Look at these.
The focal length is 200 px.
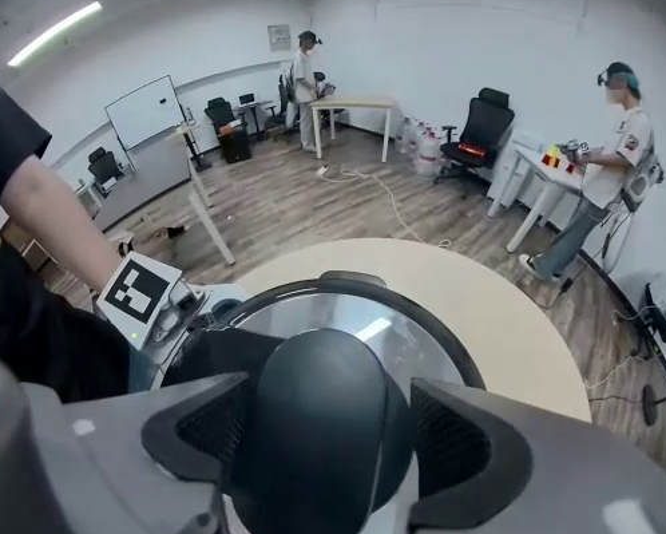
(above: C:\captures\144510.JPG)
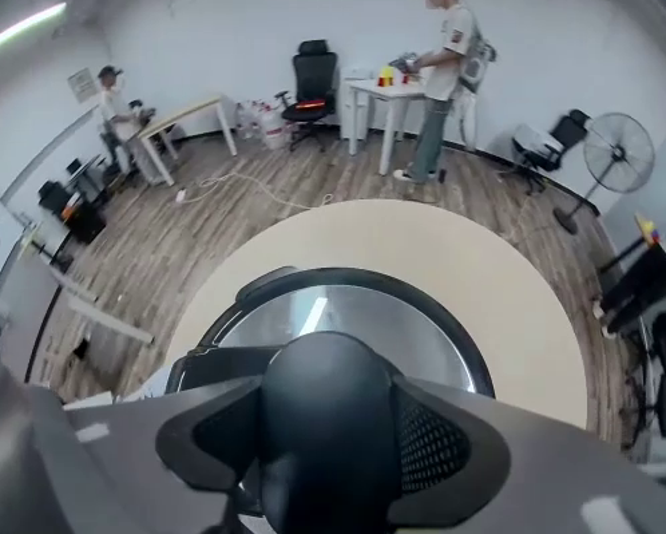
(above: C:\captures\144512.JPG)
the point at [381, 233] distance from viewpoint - 0.51 m
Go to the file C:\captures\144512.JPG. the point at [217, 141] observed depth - 2.87 m
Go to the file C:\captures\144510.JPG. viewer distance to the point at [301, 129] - 2.81 m
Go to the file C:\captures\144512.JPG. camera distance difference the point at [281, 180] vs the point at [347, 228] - 1.47 m
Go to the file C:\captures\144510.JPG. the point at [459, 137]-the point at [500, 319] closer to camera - the point at [500, 319]
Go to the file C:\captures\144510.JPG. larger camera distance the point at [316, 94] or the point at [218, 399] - the point at [316, 94]
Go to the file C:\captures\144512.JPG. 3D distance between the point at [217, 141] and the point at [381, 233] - 3.75 m
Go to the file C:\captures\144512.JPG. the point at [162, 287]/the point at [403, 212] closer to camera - the point at [403, 212]
